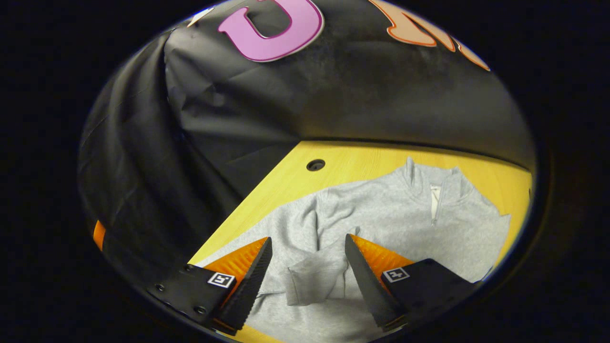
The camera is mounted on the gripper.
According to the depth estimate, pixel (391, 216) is 23.2 cm from the camera.
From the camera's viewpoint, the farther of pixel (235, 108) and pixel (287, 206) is pixel (235, 108).
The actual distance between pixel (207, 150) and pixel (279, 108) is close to 39.1 cm.
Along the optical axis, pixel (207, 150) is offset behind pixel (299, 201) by 24.3 cm.
